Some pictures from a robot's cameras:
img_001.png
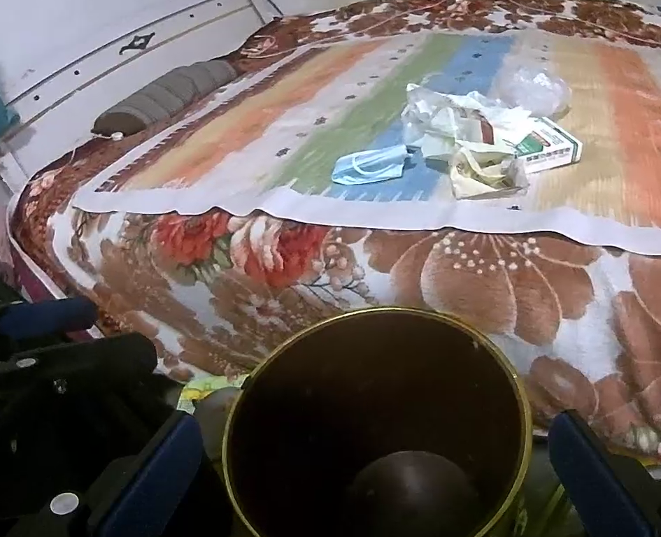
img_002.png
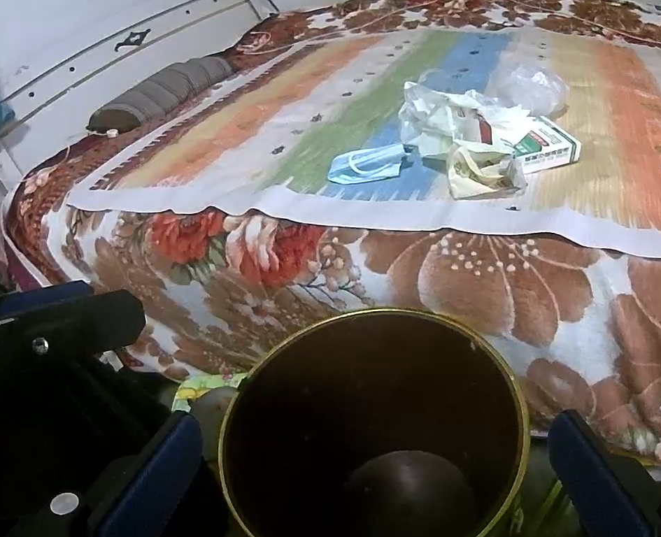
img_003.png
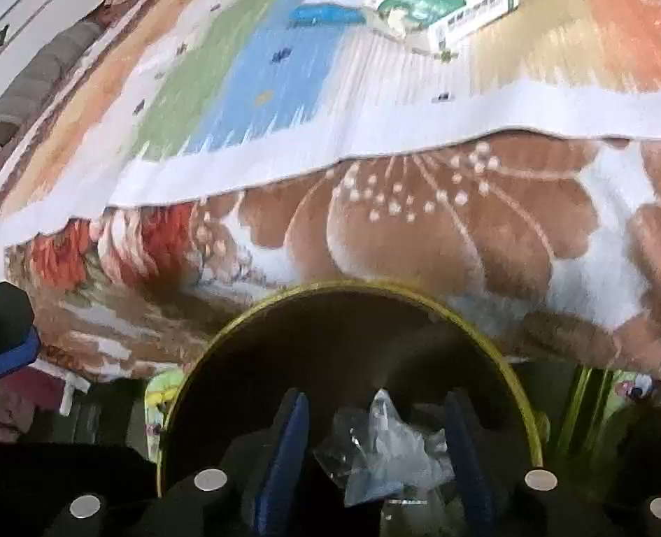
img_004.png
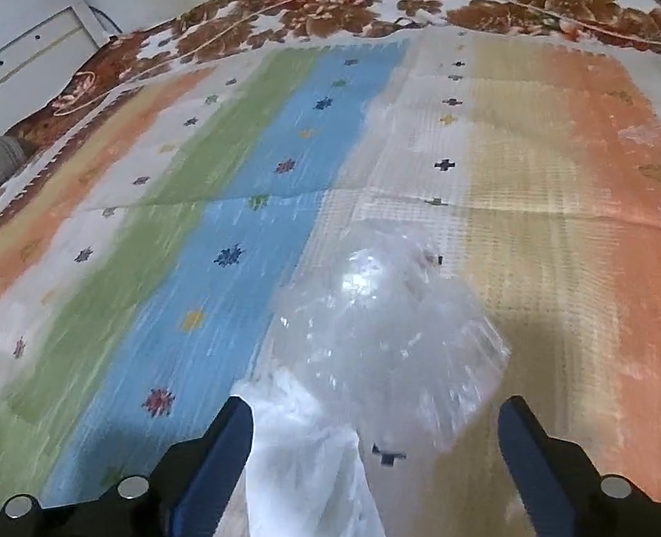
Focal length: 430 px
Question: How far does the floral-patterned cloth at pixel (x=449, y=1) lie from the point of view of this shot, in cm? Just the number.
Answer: 65.3

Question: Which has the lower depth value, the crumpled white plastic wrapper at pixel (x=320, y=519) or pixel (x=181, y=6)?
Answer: crumpled white plastic wrapper at pixel (x=320, y=519)

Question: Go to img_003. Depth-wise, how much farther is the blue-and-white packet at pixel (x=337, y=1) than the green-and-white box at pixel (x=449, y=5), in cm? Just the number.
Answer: 9.5

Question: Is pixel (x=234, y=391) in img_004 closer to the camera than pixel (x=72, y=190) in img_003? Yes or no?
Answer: yes

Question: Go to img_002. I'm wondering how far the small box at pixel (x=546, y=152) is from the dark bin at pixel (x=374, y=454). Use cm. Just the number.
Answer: 43.2

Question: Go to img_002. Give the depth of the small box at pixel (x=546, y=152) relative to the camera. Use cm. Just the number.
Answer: 39.8

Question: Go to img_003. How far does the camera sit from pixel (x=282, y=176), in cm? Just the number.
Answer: 25.7

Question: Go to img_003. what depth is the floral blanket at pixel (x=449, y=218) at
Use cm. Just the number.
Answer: 21.0

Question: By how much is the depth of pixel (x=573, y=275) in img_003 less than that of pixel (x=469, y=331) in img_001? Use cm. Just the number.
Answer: 15.1

